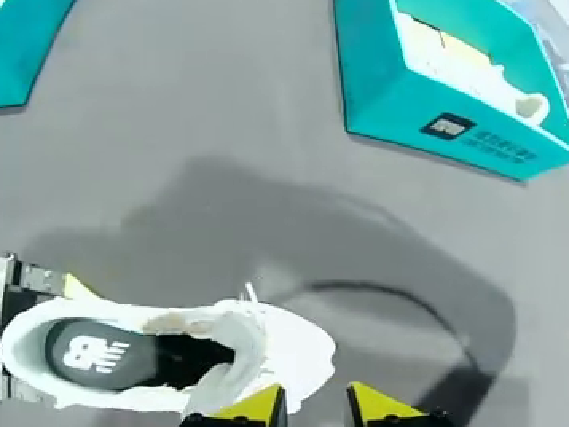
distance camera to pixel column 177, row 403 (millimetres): 241
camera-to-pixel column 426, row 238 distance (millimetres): 408
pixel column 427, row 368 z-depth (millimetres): 361
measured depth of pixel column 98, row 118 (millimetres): 334
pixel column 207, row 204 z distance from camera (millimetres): 344
